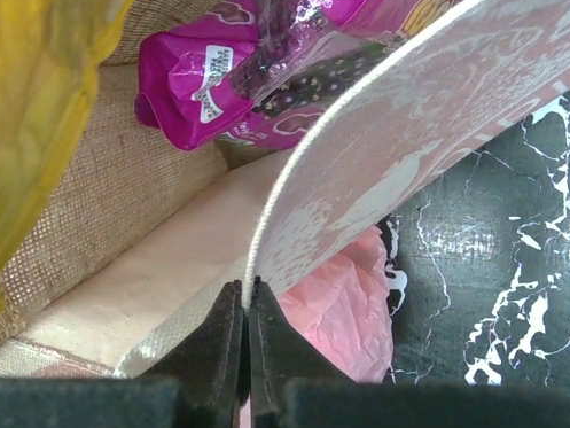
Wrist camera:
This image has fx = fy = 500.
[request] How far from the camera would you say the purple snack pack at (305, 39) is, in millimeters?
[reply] Roughly 238 millimeters from the viewpoint.
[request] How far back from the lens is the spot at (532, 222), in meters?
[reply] That's 0.303 meters.
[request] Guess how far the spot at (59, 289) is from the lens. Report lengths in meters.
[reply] Estimated at 0.234 meters.
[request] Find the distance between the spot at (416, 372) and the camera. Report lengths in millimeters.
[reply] About 350 millimeters.
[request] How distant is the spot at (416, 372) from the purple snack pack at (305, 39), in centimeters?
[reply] It's about 23.7 centimeters.
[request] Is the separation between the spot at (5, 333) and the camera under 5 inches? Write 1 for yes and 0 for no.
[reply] 0
